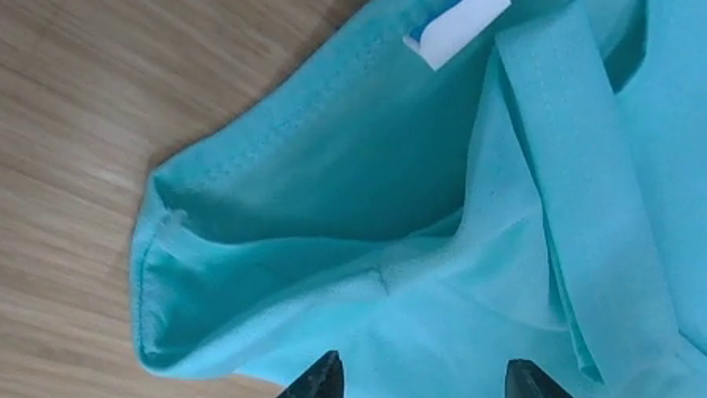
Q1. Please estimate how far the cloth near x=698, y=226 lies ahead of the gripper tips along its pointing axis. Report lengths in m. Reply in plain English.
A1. Along the tool axis, the cloth near x=698, y=226 sits beyond the tool tip by 0.099 metres.

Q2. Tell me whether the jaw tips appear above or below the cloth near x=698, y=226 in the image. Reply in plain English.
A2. In the image, the jaw tips are below the cloth near x=698, y=226.

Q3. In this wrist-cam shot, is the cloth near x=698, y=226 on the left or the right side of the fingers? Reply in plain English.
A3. Relative to my fingers, the cloth near x=698, y=226 is on my right.

